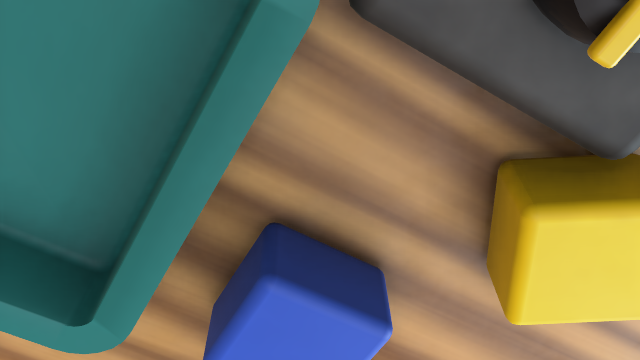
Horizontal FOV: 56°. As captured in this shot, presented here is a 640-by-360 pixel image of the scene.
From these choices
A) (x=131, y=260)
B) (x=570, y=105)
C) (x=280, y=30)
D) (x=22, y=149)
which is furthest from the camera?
(x=22, y=149)

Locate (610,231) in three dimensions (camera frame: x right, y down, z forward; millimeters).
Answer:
(150, 27, 309)

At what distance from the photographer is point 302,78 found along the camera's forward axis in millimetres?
324

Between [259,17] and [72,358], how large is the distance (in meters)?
0.314

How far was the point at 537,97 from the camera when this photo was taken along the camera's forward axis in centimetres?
29.4

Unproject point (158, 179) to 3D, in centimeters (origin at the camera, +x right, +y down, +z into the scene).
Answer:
(-9.3, 0.0, 34.7)

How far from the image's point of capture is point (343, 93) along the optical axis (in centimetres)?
32.9

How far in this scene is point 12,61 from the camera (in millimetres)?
313

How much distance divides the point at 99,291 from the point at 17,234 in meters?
0.063

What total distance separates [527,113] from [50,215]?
0.282 m

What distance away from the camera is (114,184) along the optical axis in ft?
1.163

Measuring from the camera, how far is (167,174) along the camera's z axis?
0.966ft

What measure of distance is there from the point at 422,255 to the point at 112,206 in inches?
7.75

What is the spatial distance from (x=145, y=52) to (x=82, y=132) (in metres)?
0.063

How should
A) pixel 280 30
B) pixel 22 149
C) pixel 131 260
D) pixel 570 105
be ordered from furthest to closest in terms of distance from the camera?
1. pixel 22 149
2. pixel 131 260
3. pixel 570 105
4. pixel 280 30

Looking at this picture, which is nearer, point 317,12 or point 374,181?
point 317,12

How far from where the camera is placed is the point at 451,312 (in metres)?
0.418

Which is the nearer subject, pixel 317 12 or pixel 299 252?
pixel 317 12

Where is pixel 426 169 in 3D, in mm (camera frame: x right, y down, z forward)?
(63, -6, 356)

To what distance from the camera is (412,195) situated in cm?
36.5

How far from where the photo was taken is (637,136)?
306mm

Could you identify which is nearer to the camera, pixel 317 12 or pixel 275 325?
pixel 317 12

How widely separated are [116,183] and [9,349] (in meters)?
0.176
